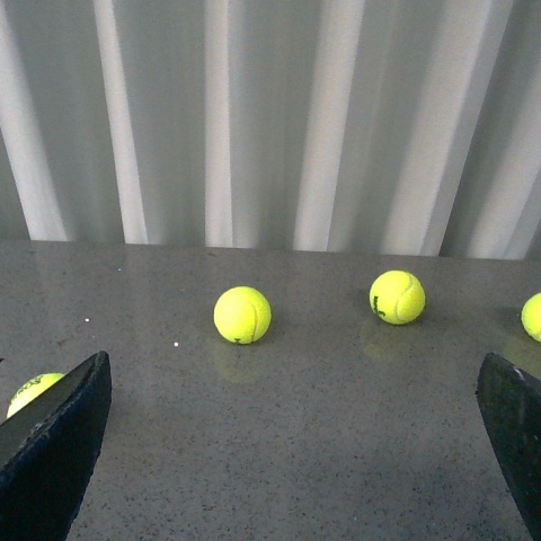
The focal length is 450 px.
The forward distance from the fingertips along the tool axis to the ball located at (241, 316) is 34.1 cm.
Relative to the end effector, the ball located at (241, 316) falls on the left.
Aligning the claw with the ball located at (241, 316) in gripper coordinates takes 1.7 cm to the left and 22.3 cm down.
